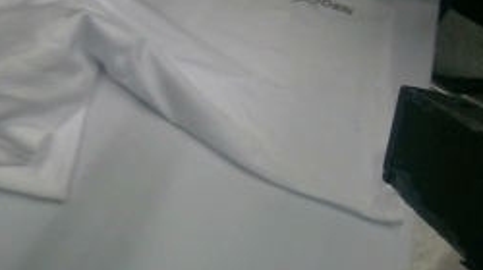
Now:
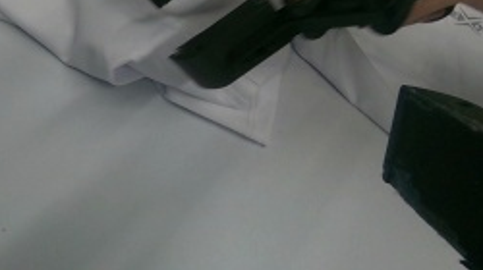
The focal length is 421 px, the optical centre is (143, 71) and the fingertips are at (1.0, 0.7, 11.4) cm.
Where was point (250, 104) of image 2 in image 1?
[39, 155]
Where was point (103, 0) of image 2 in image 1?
out of view
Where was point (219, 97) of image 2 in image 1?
out of view
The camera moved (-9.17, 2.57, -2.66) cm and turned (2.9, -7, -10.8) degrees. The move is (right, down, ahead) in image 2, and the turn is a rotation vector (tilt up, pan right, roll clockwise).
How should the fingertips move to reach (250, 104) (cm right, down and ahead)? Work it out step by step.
Same point in image 1: (39, 155)
Lens distortion: small
With the camera's turn undone = (39, 155) rotated by (-2.9, 7, 10.8) degrees = (76, 159)
Disparity in x = 76 - 250 = -174 px
Pixels from centre = 76 - 143 = -67 px
Depth = (focal length × move right - pixels from centre × move ahead) / disparity = (421 × (-9.17) - (-67) × (-2.66)) / (-174) = (-3860.57 - 178.22) / (-174) = -4038.79 / (-174) = 23.2 cm
Right of the camera = (x - centre x) × depth / focal length = (250 - 143) × 23.2 / 421 = 5.9 cm
Down from the camera = (y - centre y) × depth / focal length = (104 - 71) × 23.2 / 421 = 1.8 cm
Offset = (right, down, depth) - fingertips = (5.9, 1.8, 23.2) - (1.0, 0.7, 11.4) = (4.9, 1.1, 11.8) cm
Is that point where the fingertips would close? no
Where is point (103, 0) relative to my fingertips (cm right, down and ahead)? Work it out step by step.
Same point in image 1: out of view, so can't triangulate
Depth by eye ≈ 23.0 cm
Right of the camera = (x - centre x) × depth / focal length = (103 - 143) × 23.0 / 421 = -2.2 cm
Down from the camera = (y - centre y) × depth / focal length = (0 - 71) × 23.0 / 421 = -3.9 cm
Offset = (right, down, depth) - fingertips = (-2.2, -3.9, 23.0) - (1.0, 0.7, 11.4) = (-3.2, -4.6, 11.6) cm
Is that point where the fingertips would close? no
